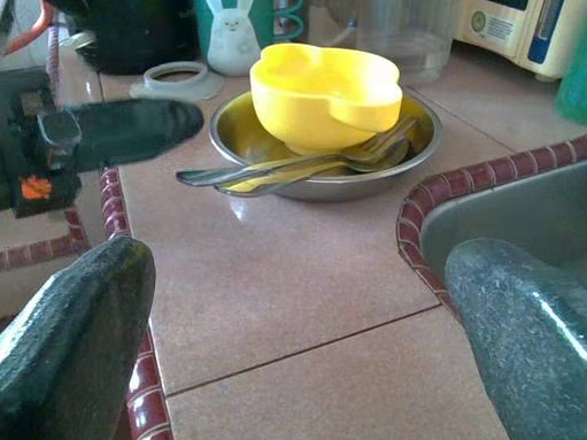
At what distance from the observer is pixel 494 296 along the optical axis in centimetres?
8.3

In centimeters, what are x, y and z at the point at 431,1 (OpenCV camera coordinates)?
(12.3, -19.6, 41.8)

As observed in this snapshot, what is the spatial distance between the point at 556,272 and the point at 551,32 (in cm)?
39.9

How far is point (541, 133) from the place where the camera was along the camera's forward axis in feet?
1.237

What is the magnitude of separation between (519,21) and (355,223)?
27.8 centimetres

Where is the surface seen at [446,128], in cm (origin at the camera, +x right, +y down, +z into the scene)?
(12.5, -7.6, 38.6)

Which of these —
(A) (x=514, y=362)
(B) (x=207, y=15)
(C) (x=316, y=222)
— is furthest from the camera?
(B) (x=207, y=15)

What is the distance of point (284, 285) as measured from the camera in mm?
245

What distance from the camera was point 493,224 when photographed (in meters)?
0.357

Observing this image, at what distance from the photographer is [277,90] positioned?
0.307 metres

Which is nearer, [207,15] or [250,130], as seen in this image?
[250,130]

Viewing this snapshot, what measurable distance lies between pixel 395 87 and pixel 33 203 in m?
0.231

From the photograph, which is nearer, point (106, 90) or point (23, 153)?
point (23, 153)

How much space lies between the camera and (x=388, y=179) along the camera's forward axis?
283mm

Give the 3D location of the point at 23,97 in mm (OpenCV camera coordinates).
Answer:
(-110, -50, 180)

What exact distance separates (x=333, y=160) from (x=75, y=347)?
261 mm

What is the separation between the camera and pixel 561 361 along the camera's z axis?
0.220 ft

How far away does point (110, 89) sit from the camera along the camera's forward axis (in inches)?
18.40

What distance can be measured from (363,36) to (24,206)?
38.0 centimetres

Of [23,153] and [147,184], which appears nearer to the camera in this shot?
[23,153]

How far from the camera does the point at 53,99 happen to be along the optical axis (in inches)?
7.33

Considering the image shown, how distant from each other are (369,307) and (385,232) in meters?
0.061

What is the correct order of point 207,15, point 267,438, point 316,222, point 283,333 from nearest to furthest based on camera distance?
point 267,438
point 283,333
point 316,222
point 207,15
